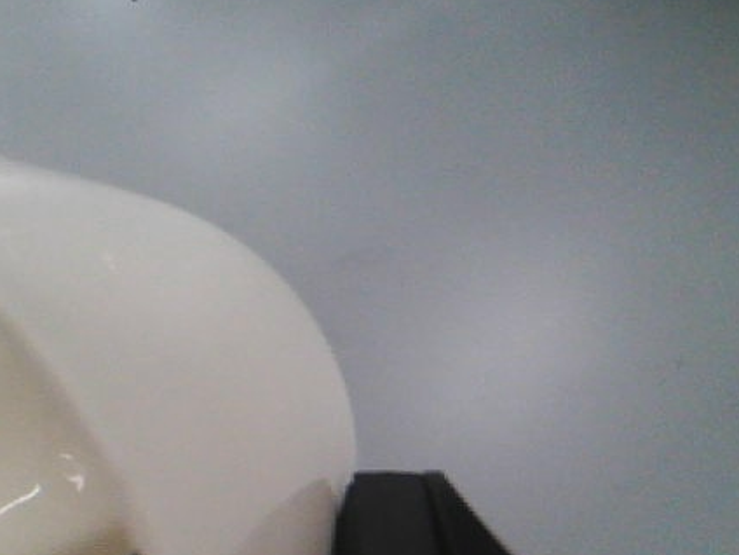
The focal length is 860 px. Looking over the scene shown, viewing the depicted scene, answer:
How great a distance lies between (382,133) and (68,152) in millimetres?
610

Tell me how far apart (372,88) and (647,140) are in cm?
52.0

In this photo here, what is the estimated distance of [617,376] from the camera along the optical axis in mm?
1239

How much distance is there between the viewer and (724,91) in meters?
1.628

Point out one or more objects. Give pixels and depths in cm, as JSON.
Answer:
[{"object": "bin", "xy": [9, 437], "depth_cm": 15.5}]

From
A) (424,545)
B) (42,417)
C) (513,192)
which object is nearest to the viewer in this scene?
(424,545)

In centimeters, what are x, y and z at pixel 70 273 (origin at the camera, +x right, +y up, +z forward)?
(-5.6, 0.1, 15.8)

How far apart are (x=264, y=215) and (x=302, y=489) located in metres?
1.410

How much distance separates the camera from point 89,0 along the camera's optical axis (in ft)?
6.588

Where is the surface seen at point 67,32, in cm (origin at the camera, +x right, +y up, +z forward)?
(-68.2, 55.4, 192.7)

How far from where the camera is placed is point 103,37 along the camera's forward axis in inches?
75.04

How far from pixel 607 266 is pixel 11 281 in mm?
1289

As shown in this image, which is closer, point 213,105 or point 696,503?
point 696,503

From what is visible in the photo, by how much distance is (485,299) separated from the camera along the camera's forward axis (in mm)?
1346

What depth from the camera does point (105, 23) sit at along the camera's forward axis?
194.2cm

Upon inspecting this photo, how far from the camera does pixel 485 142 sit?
158.6 centimetres

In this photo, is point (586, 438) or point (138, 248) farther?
point (586, 438)

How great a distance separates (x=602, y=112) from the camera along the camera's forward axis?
161.7cm
